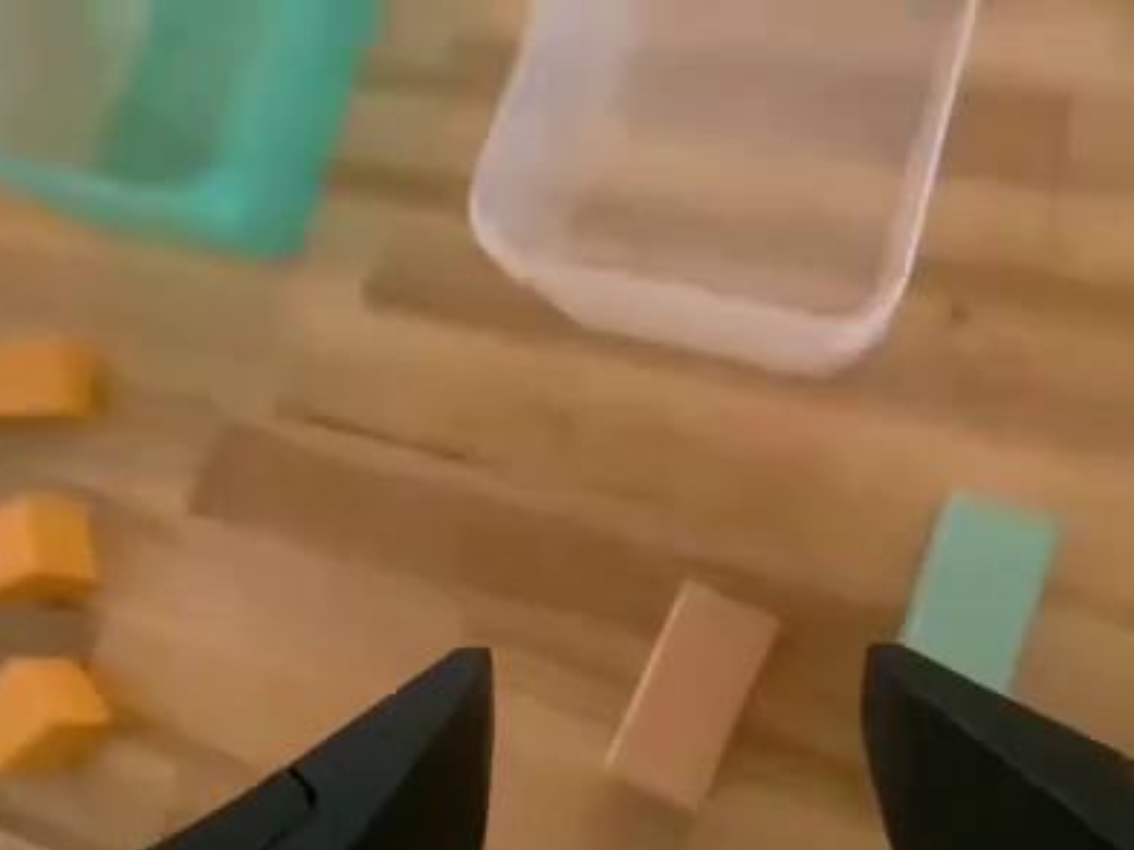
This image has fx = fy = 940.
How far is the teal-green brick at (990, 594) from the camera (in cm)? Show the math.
Real size ~ 3.3 cm
Opposite edges: (917, 572), (1036, 608)
Apparent size = sqrt((1036 - 917)**2 + (608 - 572)**2) = 124 px
Depth = focal length * real size / apparent size = 940 * 3.3 / 124 = 25.0 cm
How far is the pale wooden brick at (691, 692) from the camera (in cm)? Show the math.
Real size ~ 6.2 cm
Opposite edges: (650, 789), (733, 598)
Apparent size = sqrt((733 - 650)**2 + (789 - 598)**2) = 208 px
Depth = focal length * real size / apparent size = 940 * 6.2 / 208 = 28.0 cm
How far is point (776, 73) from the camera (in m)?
0.333
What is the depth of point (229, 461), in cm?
35.3
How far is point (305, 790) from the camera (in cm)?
7.0
